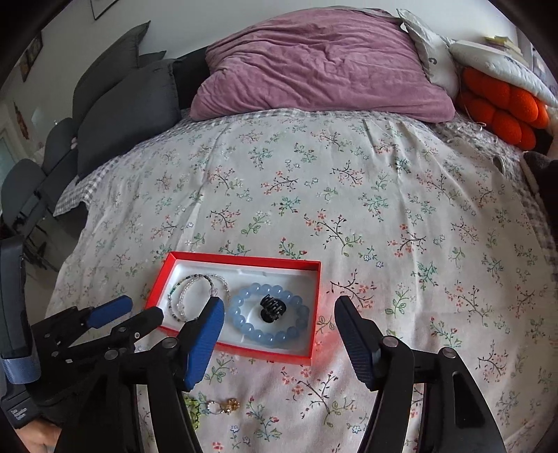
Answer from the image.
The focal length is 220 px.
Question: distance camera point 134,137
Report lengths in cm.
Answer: 63.7 cm

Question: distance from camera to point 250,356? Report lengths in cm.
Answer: 19.5 cm

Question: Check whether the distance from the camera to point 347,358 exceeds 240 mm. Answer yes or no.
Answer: No

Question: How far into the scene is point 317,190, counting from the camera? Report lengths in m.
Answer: 0.326 m

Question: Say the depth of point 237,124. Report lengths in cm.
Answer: 44.7 cm

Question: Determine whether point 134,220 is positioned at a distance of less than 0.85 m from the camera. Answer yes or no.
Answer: Yes

